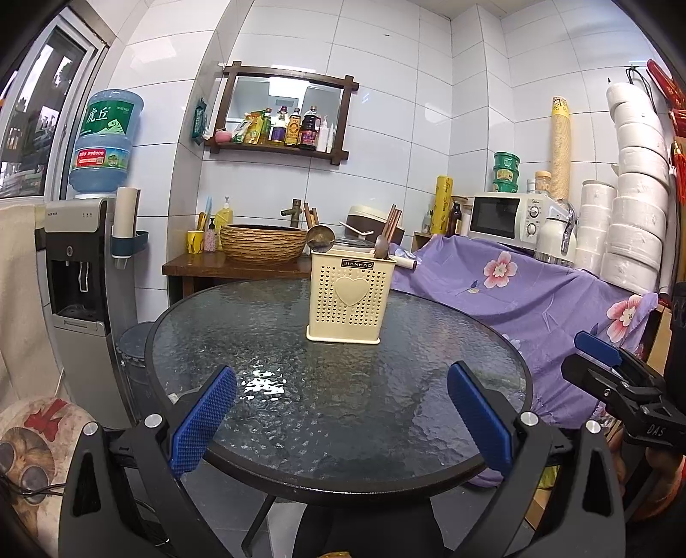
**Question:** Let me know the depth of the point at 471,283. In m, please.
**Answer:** I'd estimate 1.013 metres.

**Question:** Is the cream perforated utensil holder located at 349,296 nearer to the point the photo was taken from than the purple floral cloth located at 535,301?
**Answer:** yes

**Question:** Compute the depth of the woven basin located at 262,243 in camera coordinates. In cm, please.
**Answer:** Close to 94.9 centimetres.

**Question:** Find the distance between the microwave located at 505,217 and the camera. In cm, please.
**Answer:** About 99.8 centimetres.

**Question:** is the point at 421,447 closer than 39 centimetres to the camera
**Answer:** yes

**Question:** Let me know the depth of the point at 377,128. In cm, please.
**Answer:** Estimated at 134.2 centimetres.

